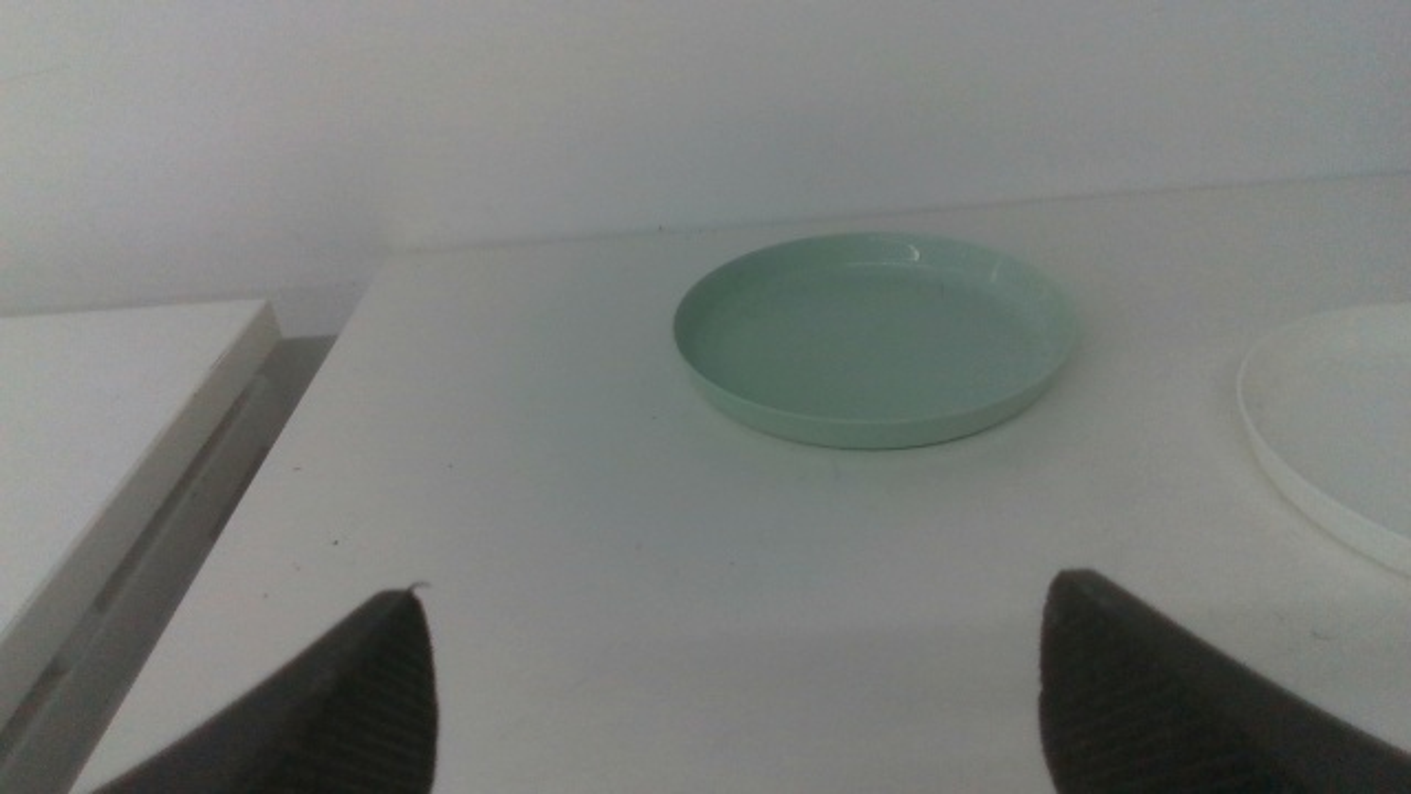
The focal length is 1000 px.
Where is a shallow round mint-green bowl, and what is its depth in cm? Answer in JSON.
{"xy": [876, 338], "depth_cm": 48.2}
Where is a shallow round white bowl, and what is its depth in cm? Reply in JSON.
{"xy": [1345, 431], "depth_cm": 38.5}
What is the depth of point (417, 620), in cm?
11.2
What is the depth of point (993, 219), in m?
0.595
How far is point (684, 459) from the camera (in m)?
0.411
